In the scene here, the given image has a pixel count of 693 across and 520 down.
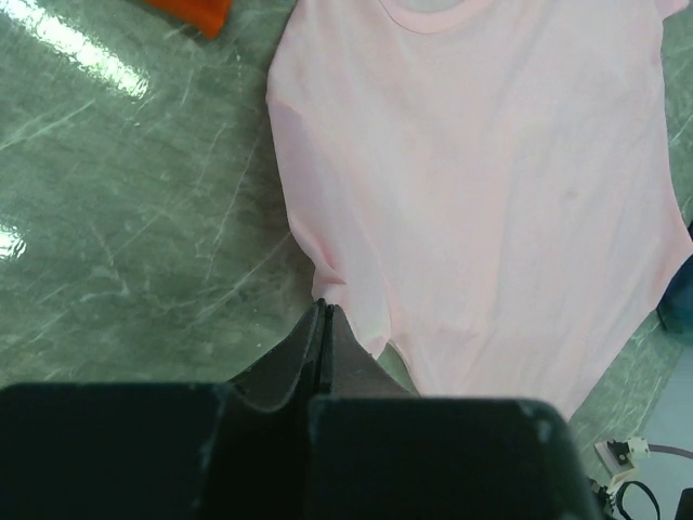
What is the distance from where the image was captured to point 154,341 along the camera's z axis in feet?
0.841

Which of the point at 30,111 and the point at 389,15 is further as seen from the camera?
the point at 389,15

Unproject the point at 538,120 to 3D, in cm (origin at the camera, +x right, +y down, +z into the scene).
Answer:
(17.8, -13.0, 38.7)

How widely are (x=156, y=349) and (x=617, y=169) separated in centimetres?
50.4

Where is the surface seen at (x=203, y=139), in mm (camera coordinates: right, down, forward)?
(-82, -71, 243)

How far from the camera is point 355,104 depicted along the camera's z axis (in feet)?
0.932

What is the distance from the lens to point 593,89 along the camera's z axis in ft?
1.372

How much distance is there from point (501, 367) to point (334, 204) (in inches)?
11.53

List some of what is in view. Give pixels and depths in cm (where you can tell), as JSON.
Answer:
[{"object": "orange shirt", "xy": [190, 14]}, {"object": "pink cloth", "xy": [487, 184], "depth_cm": 37.2}]

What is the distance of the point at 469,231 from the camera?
1.224ft

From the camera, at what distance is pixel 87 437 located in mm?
31

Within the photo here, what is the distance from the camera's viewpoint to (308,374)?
8.6cm

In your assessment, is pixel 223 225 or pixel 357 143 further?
pixel 357 143

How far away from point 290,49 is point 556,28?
26.0 cm

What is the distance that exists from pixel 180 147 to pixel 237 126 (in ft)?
0.118

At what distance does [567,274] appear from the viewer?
473 millimetres

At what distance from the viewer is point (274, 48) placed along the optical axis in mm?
251
